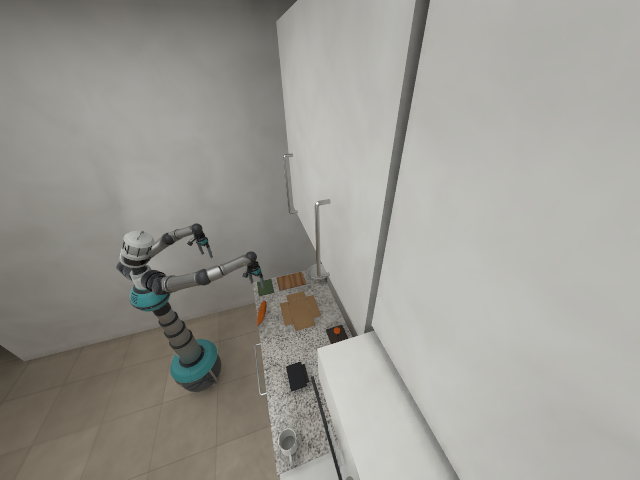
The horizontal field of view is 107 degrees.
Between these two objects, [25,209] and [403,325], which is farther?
[25,209]

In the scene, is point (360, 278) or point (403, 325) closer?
point (403, 325)

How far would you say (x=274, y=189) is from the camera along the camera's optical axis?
7.114 feet

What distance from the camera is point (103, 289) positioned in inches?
86.39

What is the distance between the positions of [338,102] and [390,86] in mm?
261

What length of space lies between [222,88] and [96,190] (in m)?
1.20

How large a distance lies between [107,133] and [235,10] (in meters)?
1.15

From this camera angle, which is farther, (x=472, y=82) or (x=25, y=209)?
(x=25, y=209)

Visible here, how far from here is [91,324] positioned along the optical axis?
2360 mm

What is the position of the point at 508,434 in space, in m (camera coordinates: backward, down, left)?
(-0.348, 0.286, -0.278)

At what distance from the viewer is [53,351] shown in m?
2.40

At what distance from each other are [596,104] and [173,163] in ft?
7.06

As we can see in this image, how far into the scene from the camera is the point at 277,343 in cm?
149.8

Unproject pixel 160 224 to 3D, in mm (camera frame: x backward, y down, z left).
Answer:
(-2027, -133, 1369)

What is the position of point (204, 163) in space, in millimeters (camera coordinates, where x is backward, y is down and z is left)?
(-1870, -606, 915)

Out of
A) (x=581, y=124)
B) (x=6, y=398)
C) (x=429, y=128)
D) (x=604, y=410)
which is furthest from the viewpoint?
(x=6, y=398)

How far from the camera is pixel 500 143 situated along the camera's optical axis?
10.99 inches

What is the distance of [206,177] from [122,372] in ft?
6.68

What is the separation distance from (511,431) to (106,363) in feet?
10.60

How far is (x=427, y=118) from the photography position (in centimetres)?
37.8

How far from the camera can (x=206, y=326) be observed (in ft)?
8.66

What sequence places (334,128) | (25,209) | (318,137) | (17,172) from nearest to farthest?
1. (334,128)
2. (318,137)
3. (17,172)
4. (25,209)

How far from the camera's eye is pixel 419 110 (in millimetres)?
391
